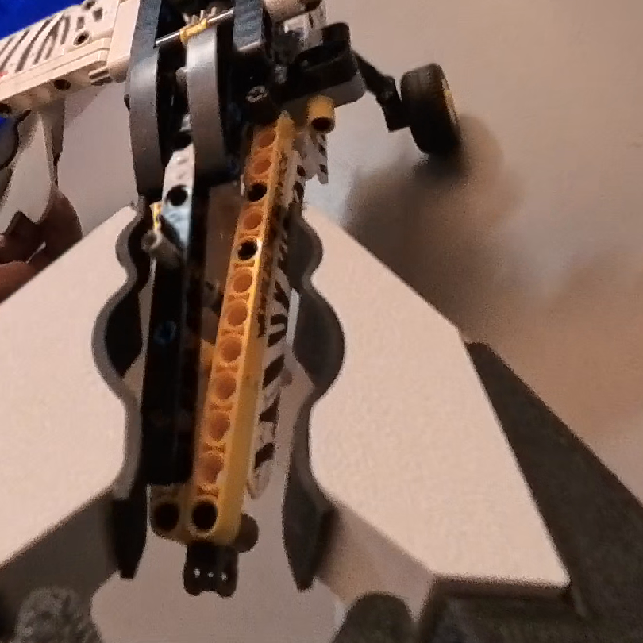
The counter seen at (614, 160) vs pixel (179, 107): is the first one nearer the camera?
no
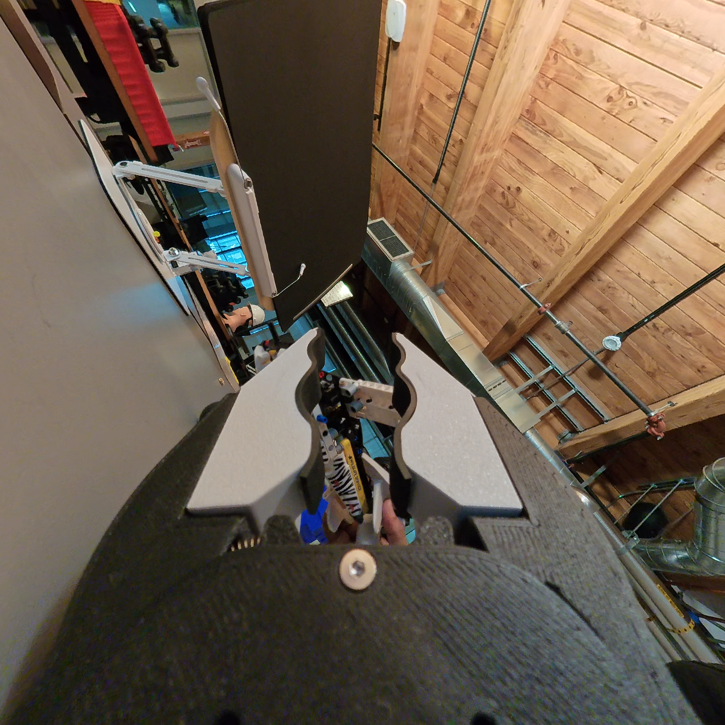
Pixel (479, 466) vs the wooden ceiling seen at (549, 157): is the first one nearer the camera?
yes
